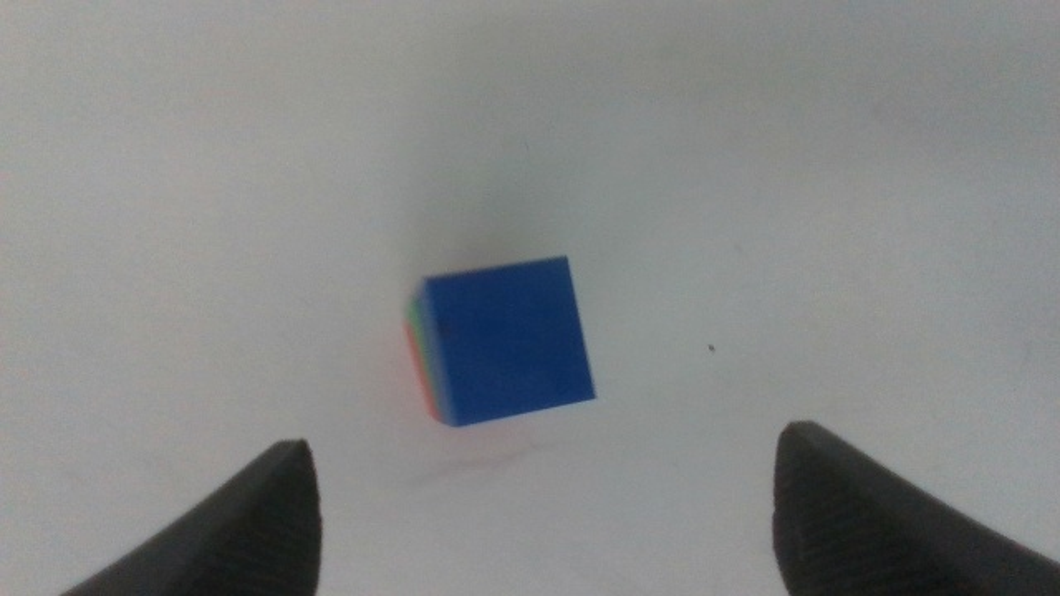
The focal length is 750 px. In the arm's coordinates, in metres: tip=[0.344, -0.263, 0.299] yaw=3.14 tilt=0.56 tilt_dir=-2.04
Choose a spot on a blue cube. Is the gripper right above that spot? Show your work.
Blue cube: pixel (507, 336)
Spot straight below the gripper: (399, 433)
Offset right in the picture ≈ 0.025 m
Offset up in the picture ≈ 0.036 m
Picture right, in the arm's axes = (cos(yaw), sin(yaw)) = (cos(3.14), sin(3.14)) = (-1.000, 0.002)
Picture up, in the arm's axes = (-sin(yaw), cos(yaw)) = (-0.002, -1.000)
Move = offset right × picture right + offset up × picture up = 0.025 × (-1.000, 0.002) + 0.036 × (-0.002, -1.000) = (-0.025, -0.036) m
New position = tip + move = (0.344, -0.263) + (-0.025, -0.036) = (0.319, -0.299) m
Length of the move = √((-0.025)² + (-0.036)²) = 0.044 m
Lined up (within 0.02 m)? 0.044 ≥ 0.02, so no
